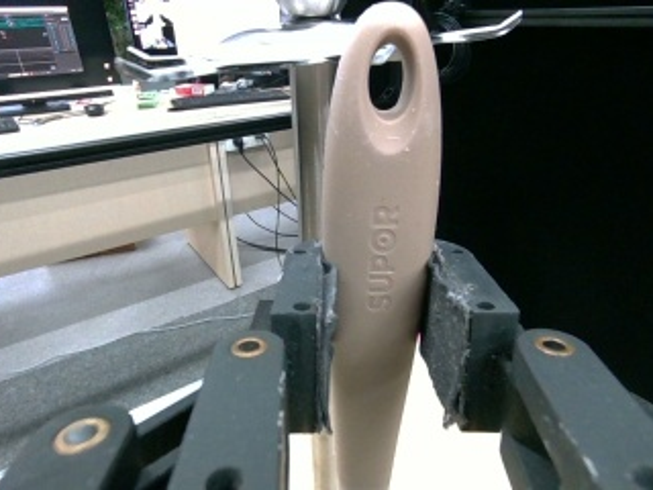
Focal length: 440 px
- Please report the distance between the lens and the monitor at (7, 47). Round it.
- It's 154 centimeters away.
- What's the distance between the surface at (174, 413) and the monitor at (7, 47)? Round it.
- About 195 centimeters apart.
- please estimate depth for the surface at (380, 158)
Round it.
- Close to 9 centimeters.
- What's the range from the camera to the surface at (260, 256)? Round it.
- 225 centimeters, roughly.
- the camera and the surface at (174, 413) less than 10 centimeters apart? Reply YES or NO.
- YES
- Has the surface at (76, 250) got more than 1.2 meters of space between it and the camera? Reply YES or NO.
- YES
